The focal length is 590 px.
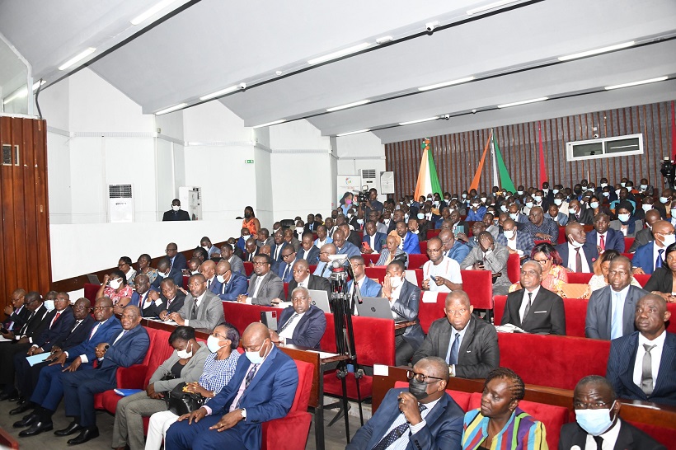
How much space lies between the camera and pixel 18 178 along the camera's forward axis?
9.80 metres

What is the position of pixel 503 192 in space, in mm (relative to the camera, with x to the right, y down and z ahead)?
(4342, -855, 15398)

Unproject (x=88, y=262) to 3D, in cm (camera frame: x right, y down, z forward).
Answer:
(-468, 70, 1100)

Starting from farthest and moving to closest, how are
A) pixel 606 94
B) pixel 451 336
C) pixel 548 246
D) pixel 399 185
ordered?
pixel 399 185, pixel 606 94, pixel 548 246, pixel 451 336

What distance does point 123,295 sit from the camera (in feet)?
25.7

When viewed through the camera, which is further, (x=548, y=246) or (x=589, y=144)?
(x=589, y=144)

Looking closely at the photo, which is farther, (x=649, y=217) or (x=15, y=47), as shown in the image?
(x=15, y=47)

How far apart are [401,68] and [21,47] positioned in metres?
6.93

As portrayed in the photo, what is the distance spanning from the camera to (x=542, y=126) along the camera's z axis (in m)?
16.9

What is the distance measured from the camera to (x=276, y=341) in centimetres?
484

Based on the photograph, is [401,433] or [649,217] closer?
[401,433]

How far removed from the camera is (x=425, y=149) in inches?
733

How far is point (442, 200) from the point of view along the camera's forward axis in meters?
15.3

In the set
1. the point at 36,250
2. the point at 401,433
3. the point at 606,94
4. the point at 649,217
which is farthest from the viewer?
the point at 606,94

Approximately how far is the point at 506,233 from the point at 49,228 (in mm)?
7717

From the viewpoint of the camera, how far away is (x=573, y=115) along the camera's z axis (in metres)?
16.3

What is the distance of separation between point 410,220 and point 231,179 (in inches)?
274

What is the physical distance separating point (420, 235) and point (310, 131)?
6.73m

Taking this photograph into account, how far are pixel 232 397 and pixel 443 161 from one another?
15.4 meters

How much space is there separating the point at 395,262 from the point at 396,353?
0.91m

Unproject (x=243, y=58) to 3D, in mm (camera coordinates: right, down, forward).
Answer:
(-1757, -3093, 10914)

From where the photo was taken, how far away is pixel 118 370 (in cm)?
511

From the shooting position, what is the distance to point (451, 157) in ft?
60.3
